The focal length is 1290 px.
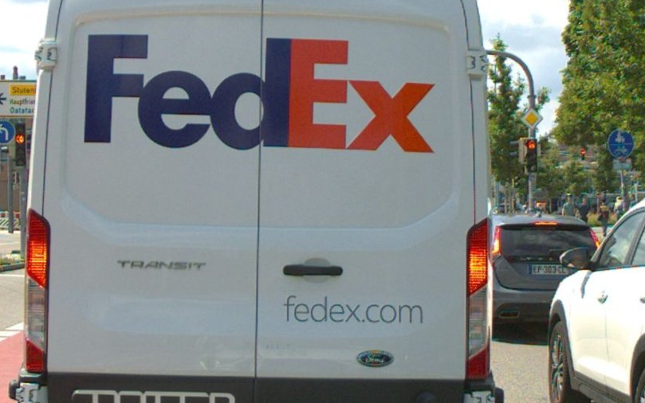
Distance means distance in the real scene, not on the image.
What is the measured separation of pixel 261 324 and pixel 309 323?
0.64 feet

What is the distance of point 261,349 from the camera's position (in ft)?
16.8

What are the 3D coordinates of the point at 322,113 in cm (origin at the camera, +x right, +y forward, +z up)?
(0, 520, 34)

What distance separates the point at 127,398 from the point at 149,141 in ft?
3.26

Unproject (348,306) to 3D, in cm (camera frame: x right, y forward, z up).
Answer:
(10, 515, -40)

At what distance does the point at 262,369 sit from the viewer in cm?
511

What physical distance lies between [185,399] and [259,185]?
0.88 metres

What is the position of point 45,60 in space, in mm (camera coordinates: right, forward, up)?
(-1133, 5242, 548)

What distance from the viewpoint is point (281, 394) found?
5.08 m

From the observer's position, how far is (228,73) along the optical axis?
5229 mm

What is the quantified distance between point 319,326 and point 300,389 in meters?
0.25

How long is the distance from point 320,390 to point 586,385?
4.60m

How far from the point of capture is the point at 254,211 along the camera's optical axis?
517 centimetres

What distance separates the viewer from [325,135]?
522 cm

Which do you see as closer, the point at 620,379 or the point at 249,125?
the point at 249,125

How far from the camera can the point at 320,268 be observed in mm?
5073

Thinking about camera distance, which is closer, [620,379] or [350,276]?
[350,276]

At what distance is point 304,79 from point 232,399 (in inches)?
49.4

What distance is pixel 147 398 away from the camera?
5.19m

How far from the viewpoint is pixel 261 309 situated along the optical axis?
16.9 ft
